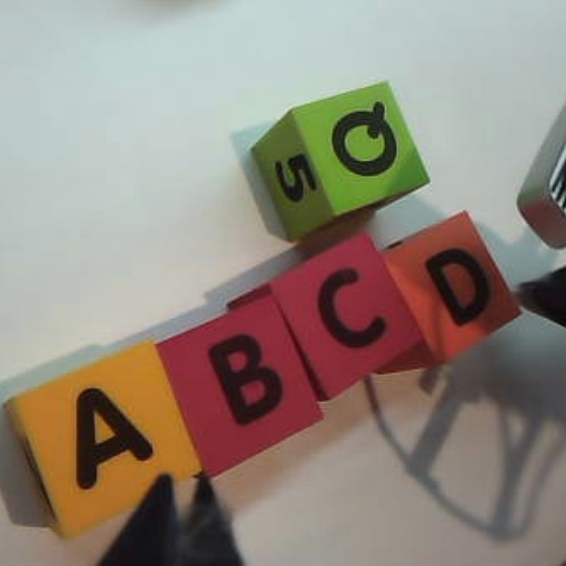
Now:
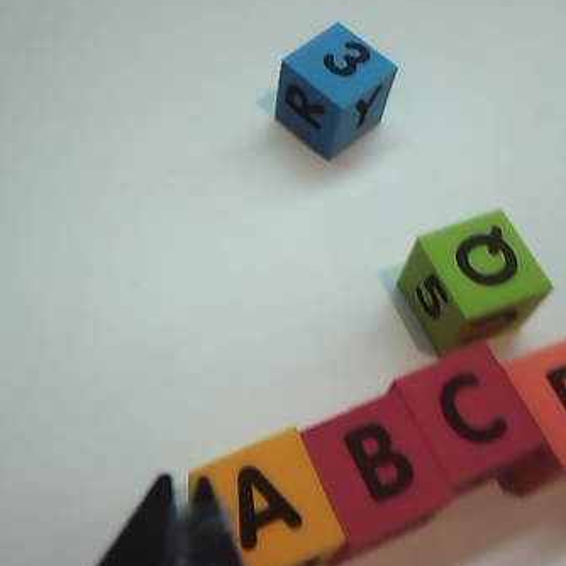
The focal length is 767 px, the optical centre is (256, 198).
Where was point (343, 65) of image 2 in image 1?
out of view
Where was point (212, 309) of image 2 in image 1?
[34, 168]
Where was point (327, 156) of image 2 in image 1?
out of view
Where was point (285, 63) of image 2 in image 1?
out of view
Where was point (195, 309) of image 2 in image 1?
[11, 168]
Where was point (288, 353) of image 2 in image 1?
[131, 227]
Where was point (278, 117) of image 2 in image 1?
out of view
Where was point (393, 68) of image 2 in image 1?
out of view
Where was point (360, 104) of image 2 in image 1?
out of view
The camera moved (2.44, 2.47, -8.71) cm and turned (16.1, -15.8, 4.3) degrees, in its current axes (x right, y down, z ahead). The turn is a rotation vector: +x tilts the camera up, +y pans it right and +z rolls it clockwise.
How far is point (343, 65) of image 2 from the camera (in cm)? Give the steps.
In image 1: out of view, so can't triangulate
Depth by eye ~ 45.8 cm
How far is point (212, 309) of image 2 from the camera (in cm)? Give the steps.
In image 1: (34, 168)
Lens distortion: small
Without the rotation = (34, 168) rotated by (-16.1, 15.8, -4.3) degrees = (256, 394)
Parallax in y = 394 - 309 = 85 px
Pixels from centre = 394 - 198 = 196 px
Depth = (focal length * move down - pixels from centre * move ahead) / parallax = (767 * 2.47 - 196 * (-8.71)) / 85 = (1894.49 - (-1707.16)) / 85 = 3601.65 / 85 = 42.4 cm
